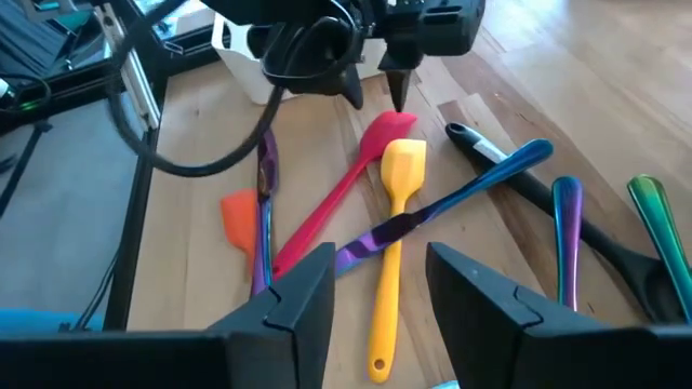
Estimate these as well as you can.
* **tool-frame planar end effector move to the black ladle located at column 642, row 271 (inches):** 7 right; 3 down
* **L/R of the red utensil located at column 390, row 128 w.r.t. gripper:** right
* **left or right from the jaws to the orange spatula located at column 239, row 203:** left
* **TCP to the red utensil located at column 390, row 128 along tool axis (inches):** 10
* **the yellow spatula located at column 402, row 169 side relative to gripper (left/right):** right
